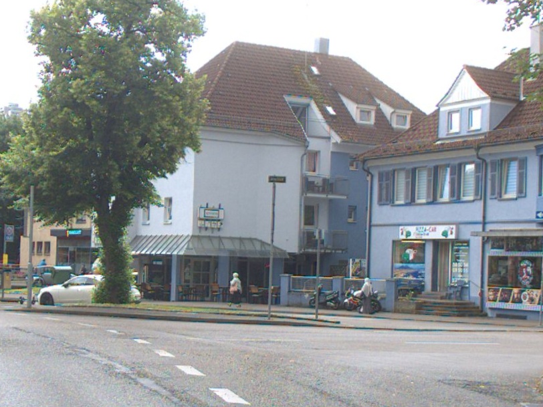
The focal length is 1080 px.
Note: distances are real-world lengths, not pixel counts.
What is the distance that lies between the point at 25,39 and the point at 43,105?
2.20 m

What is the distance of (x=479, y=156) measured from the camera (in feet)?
161

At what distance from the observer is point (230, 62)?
2467 inches

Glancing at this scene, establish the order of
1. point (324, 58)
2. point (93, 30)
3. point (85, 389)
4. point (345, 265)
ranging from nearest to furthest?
point (85, 389) < point (93, 30) < point (345, 265) < point (324, 58)

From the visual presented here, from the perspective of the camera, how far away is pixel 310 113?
6338 cm

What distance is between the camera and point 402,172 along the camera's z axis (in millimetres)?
54091

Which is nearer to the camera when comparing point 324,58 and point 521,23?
point 521,23

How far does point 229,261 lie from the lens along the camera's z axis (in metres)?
57.4

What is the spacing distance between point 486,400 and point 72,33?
26.5 meters

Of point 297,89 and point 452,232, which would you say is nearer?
point 452,232

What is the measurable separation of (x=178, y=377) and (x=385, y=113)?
2033 inches

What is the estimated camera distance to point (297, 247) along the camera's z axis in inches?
2314

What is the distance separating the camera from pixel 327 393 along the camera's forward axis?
44.7ft

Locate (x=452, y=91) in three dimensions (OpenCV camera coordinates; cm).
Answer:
(838, -493, 5142)

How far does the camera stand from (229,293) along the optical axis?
57396mm

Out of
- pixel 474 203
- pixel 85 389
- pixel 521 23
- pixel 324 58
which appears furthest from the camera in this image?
pixel 324 58

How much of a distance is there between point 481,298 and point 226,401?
124 feet

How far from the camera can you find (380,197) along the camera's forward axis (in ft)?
180

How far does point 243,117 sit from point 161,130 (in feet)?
66.2

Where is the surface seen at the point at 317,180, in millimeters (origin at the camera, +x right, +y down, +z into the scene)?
(2538, -1189, 60917)

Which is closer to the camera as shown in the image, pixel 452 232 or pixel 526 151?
pixel 526 151

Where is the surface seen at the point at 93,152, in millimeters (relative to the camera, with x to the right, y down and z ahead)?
(-6222, -1708, 37448)

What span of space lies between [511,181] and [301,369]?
32.7 metres
